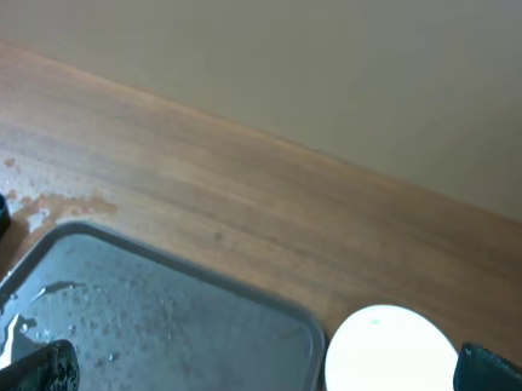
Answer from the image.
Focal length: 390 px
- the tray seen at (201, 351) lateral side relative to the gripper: Left.
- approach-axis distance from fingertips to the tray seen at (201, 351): 30 cm.
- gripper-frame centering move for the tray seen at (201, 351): Left by 8 cm / down by 28 cm.
